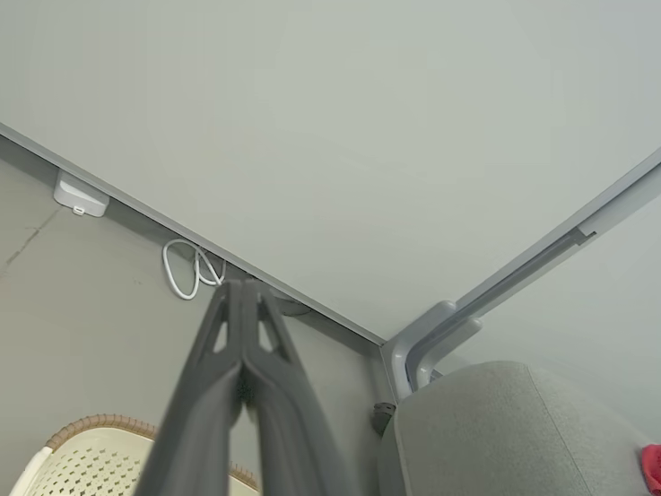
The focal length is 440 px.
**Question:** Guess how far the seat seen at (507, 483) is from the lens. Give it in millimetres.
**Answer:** It's roughly 544 millimetres from the lens.

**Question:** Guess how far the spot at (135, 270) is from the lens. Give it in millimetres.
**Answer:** It's roughly 727 millimetres from the lens.

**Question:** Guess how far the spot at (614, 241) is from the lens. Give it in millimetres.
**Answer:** It's roughly 863 millimetres from the lens.

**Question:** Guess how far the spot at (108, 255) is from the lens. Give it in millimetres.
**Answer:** It's roughly 708 millimetres from the lens.

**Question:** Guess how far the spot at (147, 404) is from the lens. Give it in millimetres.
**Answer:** It's roughly 572 millimetres from the lens.

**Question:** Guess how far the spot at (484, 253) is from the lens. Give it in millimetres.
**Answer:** It's roughly 863 millimetres from the lens.

